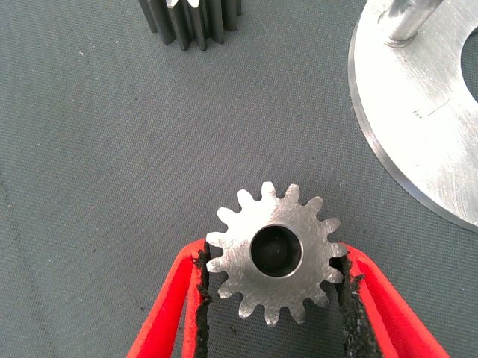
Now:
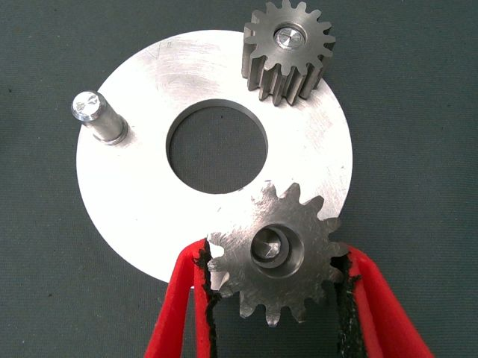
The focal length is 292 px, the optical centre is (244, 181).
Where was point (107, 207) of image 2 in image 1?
[389, 117]
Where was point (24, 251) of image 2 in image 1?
[281, 151]
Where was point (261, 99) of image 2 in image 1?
out of view
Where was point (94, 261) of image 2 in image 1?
[358, 177]
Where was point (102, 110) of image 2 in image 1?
out of view
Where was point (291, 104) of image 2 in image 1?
out of view
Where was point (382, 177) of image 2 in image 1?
out of view
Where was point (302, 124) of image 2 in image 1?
out of view
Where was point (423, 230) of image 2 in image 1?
out of view
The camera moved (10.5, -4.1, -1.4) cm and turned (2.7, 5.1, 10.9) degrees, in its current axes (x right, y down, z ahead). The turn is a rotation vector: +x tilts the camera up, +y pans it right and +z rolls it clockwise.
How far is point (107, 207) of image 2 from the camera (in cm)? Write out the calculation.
Match in image 1: (389, 117)
Lens distortion: small
Corrected for the turn = (389, 117) rotated by (-2.7, -5.1, -10.9) degrees = (344, 111)
Shift in x = 344 - 107 = 237 px
Pixels from centre = 344 - 244 = 100 px
Depth = (focal length · move right - pixels from centre · move ahead) / shift = (292 · 10.5 - 100 · (-1.4)) / 237 = (3066 - (-140)) / 237 = 3206 / 237 = 13.5 cm
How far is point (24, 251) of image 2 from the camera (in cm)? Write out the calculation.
Match in image 1: (281, 151)
Lens distortion: small
Corrected for the turn = (281, 151) rotated by (-2.7, -5.1, -10.9) degrees = (250, 161)
Shift in x = 250 - 24 = 226 px
Pixels from centre = 250 - 244 = 6 px
Depth = (focal length · move right - pixels from centre · move ahead) / shift = (292 · 10.5 - 6 · (-1.4)) / 226 = (3066 - (-8.4)) / 226 = 3074.4 / 226 = 13.6 cm
